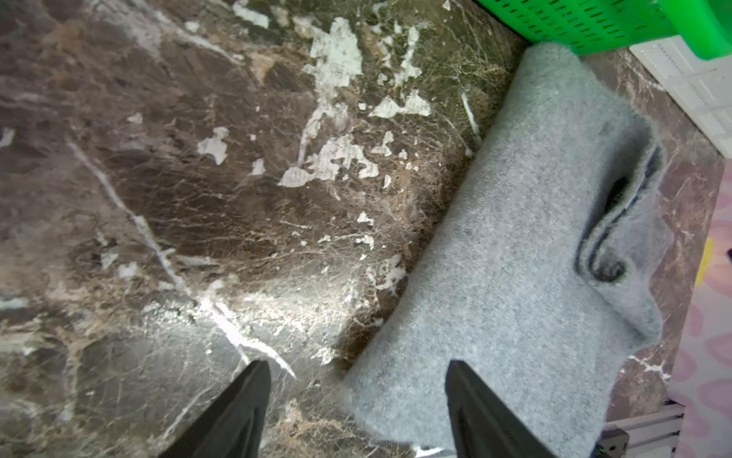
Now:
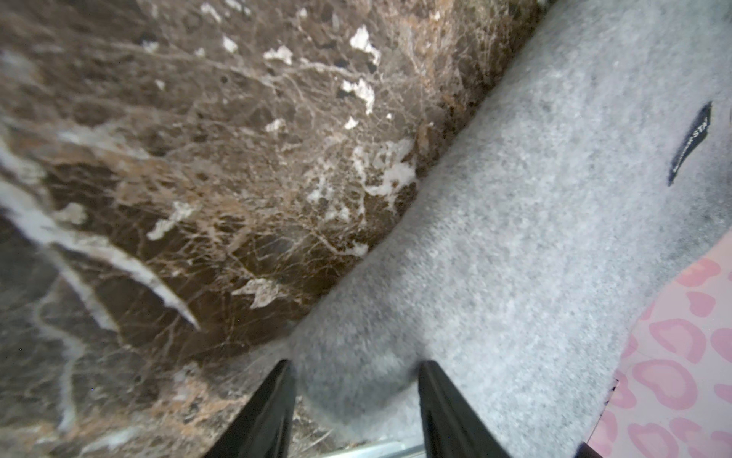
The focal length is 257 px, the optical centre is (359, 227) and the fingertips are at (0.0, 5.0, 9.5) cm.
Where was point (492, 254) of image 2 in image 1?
[450, 320]
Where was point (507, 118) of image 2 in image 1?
[447, 241]
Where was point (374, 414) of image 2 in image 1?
[393, 421]
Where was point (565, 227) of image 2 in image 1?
[503, 294]
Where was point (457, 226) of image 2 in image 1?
[425, 309]
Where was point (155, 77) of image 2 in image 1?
[276, 266]
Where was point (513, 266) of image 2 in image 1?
[467, 325]
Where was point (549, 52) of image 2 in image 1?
[468, 197]
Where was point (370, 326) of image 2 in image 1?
[384, 369]
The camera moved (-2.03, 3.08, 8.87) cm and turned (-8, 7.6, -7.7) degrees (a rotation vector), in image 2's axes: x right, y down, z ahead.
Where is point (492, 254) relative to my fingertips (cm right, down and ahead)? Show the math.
Match in image 1: (450, 320)
Lens distortion: small
Corrected for the turn = (450, 320) rotated by (8, -7.6, 7.7) degrees = (401, 287)
Shift in x = 401 - 492 = -91 px
Pixels from centre = 401 - 359 = 42 px
Depth = (focal length * move right - pixels from centre * move ahead) / shift = (257 * (-2.03) - 42 * 8.87) / (-91) = (-521.71 - 372.54) / (-91) = -894.25 / (-91) = 9.8 cm
Right of the camera = (x - centre x) * depth / focal length = (492 - 359) * 9.8 / 257 = 5.1 cm
Down from the camera = (y - centre y) * depth / focal length = (254 - 227) * 9.8 / 257 = 1.0 cm
Offset = (right, down, depth) - fingertips = (5.1, 1.0, 9.8) - (0.0, 5.0, 9.5) = (5.1, -4.0, 0.3) cm
Between the fingers? no
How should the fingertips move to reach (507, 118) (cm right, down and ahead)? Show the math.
Match in image 1: (447, 241)
Lens distortion: small
Corrected for the turn = (447, 241) rotated by (8, -7.6, 7.7) degrees = (410, 214)
Shift in x = 410 - 507 = -97 px
Pixels from centre = 410 - 359 = 51 px
Depth = (focal length * move right - pixels from centre * move ahead) / shift = (257 * (-2.03) - 51 * 8.87) / (-97) = (-521.71 - 452.37) / (-97) = -974.08 / (-97) = 10.0 cm
Right of the camera: about 5.8 cm
Down from the camera: about -4.0 cm
Offset = (right, down, depth) - fingertips = (5.8, -4.0, 10.0) - (0.0, 5.0, 9.5) = (5.8, -9.0, 0.5) cm
Between the fingers? no
